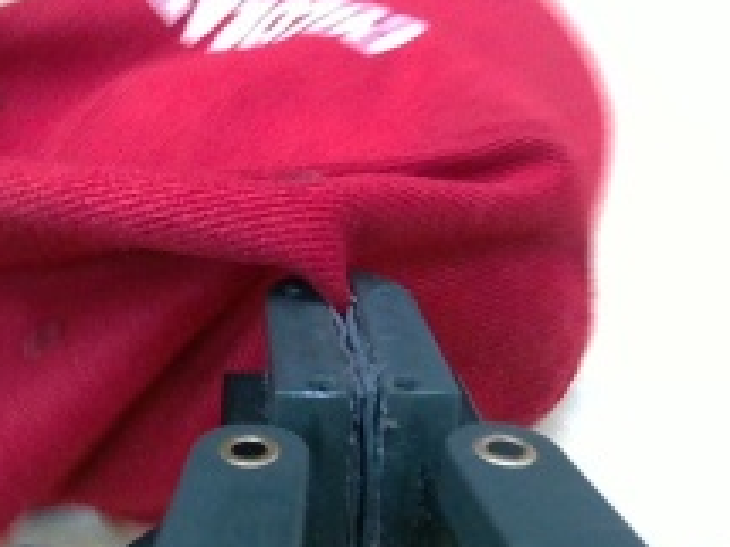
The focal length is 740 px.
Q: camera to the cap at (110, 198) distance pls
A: 9.1 cm
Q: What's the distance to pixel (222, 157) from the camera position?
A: 14.3 cm
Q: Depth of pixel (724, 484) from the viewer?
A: 15.0 cm
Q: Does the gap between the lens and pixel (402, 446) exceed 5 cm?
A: Yes
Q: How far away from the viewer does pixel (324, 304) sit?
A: 9.8 cm
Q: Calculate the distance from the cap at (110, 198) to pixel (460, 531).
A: 5.8 cm
